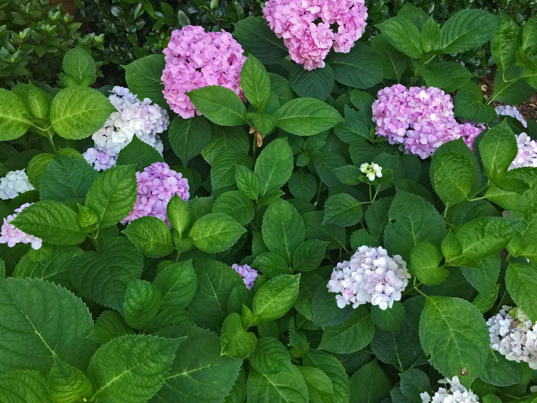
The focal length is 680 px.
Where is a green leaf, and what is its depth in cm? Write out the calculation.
Position in the image: (453, 336)
Edge pixels: (434, 297), (474, 378)
Size in the image = sqrt((474 - 434)**2 + (378 - 297)**2) = 90 px
True size ~ 12.9 cm
Depth = focal length * true size / size in the image = 680 * 12.9 / 90 = 97.5 cm
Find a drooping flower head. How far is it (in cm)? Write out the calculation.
Position in the image: (199, 66)
Edge pixels: (165, 95), (232, 38)
Size in the image = sqrt((232 - 165)**2 + (95 - 38)**2) = 88 px
True size ~ 15.0 cm
Depth = focal length * true size / size in the image = 680 * 15.0 / 88 = 115.9 cm
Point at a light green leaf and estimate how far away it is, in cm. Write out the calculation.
Position in the image: (79, 112)
Edge pixels: (50, 120), (111, 103)
Size in the image = sqrt((111 - 50)**2 + (120 - 103)**2) = 63 px
True size ~ 10.1 cm
Depth = focal length * true size / size in the image = 680 * 10.1 / 63 = 109.0 cm
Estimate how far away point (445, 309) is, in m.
0.978
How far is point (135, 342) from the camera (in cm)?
84.7
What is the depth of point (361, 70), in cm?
124.7
